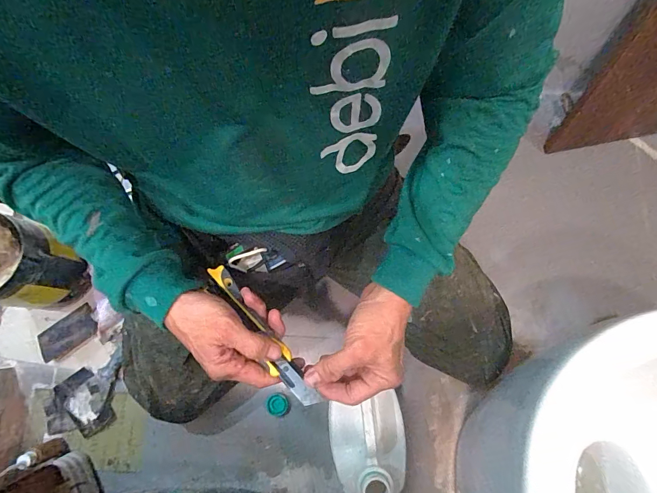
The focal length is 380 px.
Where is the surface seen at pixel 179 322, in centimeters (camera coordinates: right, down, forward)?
(-13.8, 7.0, 35.3)

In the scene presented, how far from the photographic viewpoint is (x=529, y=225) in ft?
2.853

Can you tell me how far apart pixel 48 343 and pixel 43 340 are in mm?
12

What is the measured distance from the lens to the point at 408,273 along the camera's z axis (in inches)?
14.54

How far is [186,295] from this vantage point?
1.189 feet

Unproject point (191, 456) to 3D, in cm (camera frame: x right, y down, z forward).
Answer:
(-26.2, 40.3, 73.2)

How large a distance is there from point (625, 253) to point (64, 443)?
4.049ft

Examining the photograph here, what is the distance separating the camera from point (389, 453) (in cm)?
56.4

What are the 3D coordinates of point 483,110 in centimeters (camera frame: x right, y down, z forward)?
(14.6, -12.8, 35.8)

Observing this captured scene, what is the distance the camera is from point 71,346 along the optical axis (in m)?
0.780

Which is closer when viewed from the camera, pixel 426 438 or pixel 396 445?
pixel 396 445

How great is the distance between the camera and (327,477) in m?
0.726

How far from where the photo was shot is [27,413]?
758 millimetres

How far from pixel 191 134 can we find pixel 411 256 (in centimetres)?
23.8

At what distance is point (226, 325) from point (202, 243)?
19.6 cm

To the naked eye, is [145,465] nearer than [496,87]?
No

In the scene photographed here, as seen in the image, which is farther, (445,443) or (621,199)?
(621,199)

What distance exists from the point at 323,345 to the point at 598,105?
2.451 ft

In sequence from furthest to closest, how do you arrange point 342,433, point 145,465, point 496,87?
1. point 145,465
2. point 342,433
3. point 496,87

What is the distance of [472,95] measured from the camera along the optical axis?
0.361m

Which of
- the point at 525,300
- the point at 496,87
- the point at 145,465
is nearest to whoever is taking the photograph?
the point at 496,87

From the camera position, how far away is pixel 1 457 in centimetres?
72.4

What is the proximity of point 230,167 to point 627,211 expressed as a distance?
0.913 meters
